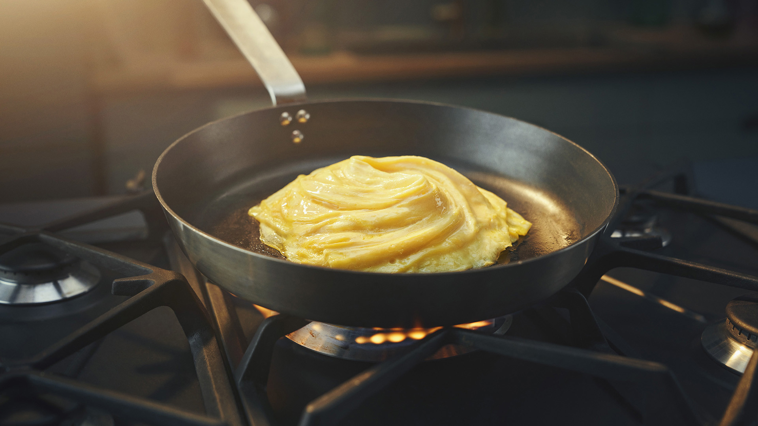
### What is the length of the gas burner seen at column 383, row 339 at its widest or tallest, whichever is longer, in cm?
About 13.0 cm

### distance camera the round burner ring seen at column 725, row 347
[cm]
About 37.6 cm

